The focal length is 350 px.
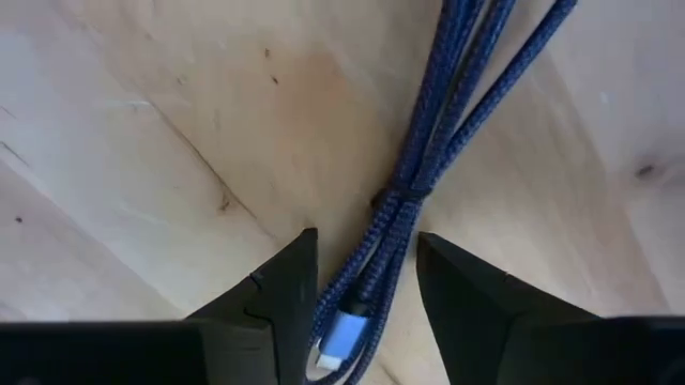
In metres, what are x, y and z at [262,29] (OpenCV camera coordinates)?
(-0.018, -0.038, 0.081)

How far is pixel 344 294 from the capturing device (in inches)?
4.06

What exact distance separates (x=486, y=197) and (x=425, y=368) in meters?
0.07

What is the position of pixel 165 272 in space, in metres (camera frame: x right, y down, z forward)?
(-0.054, 0.025, 0.107)

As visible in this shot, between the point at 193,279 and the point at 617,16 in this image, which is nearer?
the point at 617,16

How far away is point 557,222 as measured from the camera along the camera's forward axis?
10.1 cm

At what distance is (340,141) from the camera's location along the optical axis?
0.301ft

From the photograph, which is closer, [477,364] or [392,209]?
[477,364]

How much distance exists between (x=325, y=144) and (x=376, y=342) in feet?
0.21

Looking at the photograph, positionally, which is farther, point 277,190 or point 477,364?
point 277,190

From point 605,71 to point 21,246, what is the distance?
168 mm

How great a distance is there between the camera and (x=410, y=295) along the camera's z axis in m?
0.11

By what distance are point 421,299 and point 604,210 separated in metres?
0.06

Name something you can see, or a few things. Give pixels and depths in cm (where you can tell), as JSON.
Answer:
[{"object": "wooden table", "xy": [127, 160], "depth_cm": 9.4}, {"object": "bundled blue braided cord", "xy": [429, 150]}]

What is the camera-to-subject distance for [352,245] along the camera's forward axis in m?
0.10

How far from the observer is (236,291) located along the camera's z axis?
0.224 ft

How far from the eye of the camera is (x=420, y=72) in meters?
0.09

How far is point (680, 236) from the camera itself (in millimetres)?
103
